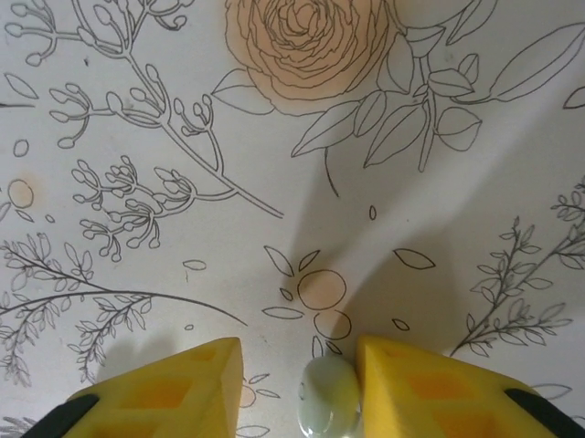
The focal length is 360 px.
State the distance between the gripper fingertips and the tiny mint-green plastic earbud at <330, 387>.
The straight-line distance between the gripper tips and the tiny mint-green plastic earbud at <330, 387> is 0.011 m.
